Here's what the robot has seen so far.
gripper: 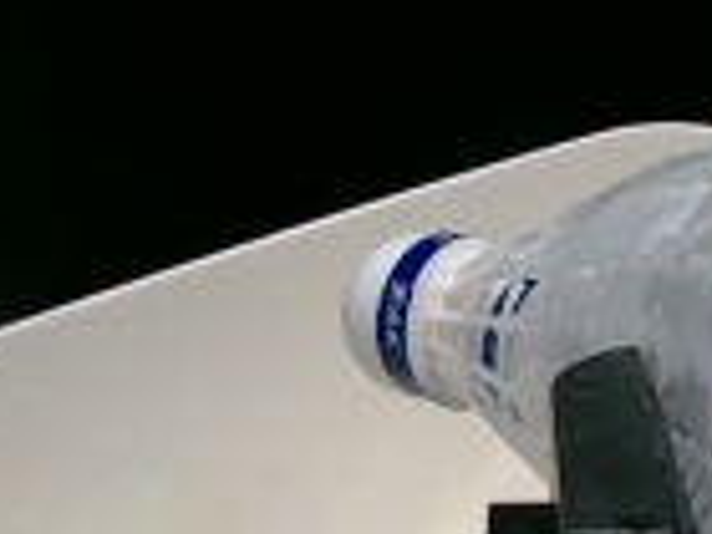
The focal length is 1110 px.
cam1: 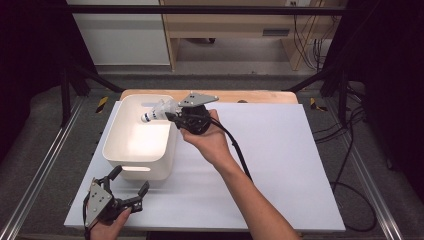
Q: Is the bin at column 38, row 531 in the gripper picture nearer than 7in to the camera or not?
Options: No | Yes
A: No
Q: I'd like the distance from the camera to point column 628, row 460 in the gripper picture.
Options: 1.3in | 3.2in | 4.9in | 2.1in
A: 3.2in
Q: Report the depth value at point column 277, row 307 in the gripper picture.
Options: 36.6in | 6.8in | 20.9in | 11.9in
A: 11.9in
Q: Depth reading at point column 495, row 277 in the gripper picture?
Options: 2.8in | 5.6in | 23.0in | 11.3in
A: 5.6in
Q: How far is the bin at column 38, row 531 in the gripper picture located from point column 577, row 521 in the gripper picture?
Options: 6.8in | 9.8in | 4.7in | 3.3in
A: 9.8in
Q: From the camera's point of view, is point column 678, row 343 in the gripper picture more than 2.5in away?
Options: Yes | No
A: Yes
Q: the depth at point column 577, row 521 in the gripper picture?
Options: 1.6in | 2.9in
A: 2.9in
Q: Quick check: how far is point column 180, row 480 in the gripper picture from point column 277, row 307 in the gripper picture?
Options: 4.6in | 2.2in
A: 2.2in
